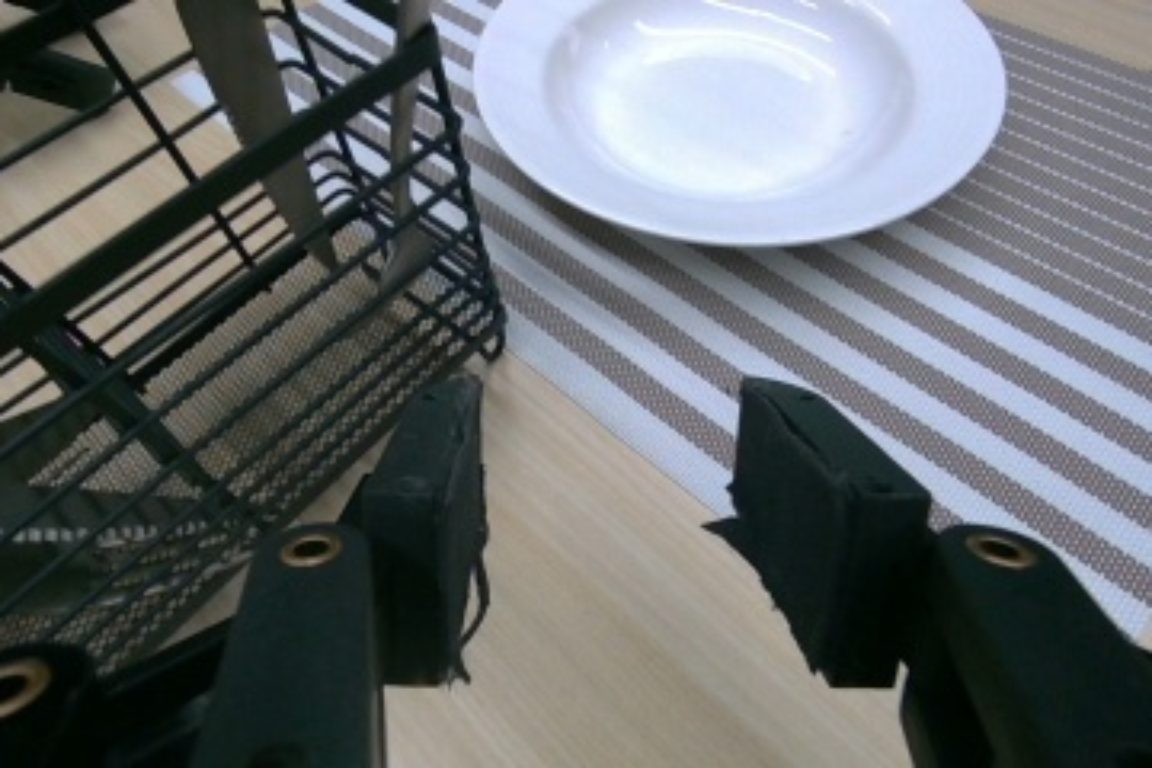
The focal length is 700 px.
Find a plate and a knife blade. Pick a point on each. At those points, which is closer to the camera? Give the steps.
Plate: pixel (737, 97), depth ≈ 31.1 cm
Knife blade: pixel (257, 110), depth ≈ 19.5 cm
Comparison: 19.5 < 31.1
Closer: knife blade
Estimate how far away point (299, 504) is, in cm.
22.6
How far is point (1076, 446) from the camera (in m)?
0.224
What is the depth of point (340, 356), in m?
0.253
